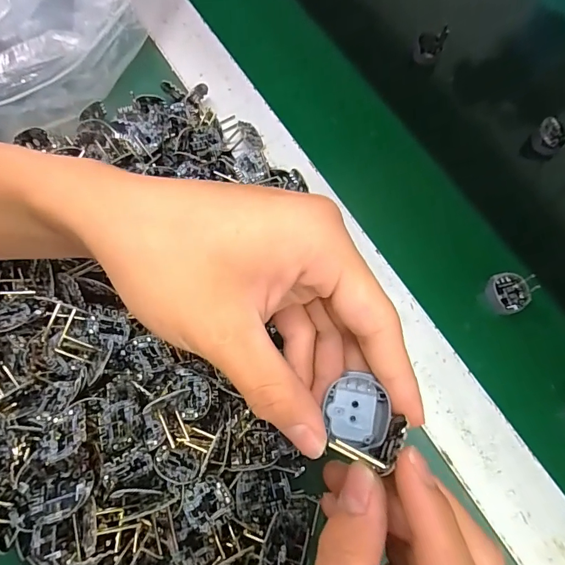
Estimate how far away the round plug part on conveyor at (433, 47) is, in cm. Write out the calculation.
Opposite edges: (444, 25), (429, 65)
Actual span: about 3.8 cm
Span in pixels = sqrt((444 - 429)^2 + (65 - 25)^2) = 43 px
Focal length: about 420 px
Distance from the camera = focal length * actual span / span in pixels = 420 * 3.8 / 43 = 37.1 cm
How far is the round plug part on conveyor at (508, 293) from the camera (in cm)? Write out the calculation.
Opposite edges: (485, 288), (539, 288)
Actual span: about 4.0 cm
Span in pixels = 539 - 485 = 54 px
Distance from the camera = focal length * actual span / span in pixels = 420 * 4.0 / 54 = 31.1 cm
